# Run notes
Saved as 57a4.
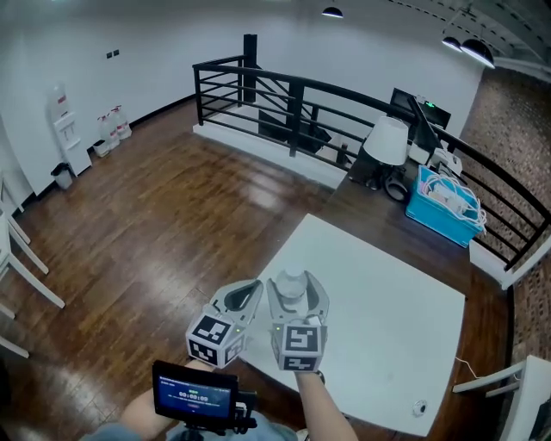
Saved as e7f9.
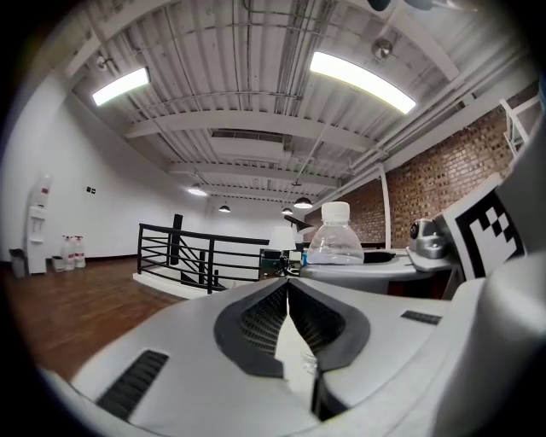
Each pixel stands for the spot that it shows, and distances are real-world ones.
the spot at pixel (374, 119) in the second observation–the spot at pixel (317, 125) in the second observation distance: 1.0 metres
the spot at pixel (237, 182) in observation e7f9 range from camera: 4.4 metres
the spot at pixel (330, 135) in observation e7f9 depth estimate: 1.8 metres
